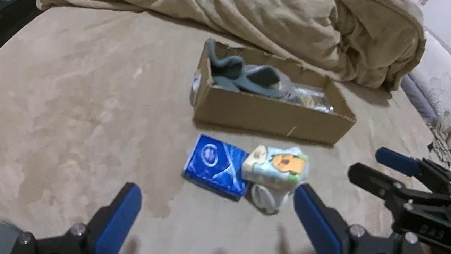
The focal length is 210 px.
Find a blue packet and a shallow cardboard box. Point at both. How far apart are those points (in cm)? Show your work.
Blue packet: pixel (214, 163), depth ≈ 23.7 cm
Shallow cardboard box: pixel (216, 105), depth ≈ 25.7 cm
Gap across the image ≈ 6.7 cm
Depth gap = 25.7 - 23.7 = 2.0 cm
Straight-line distance = sqrt(gap across the image^2 + depth gap^2) = sqrt(6.7^2 + 2.0^2) = 7.0 cm
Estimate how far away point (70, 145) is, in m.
0.211
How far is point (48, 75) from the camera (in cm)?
25.2
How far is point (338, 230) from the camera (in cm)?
6.9
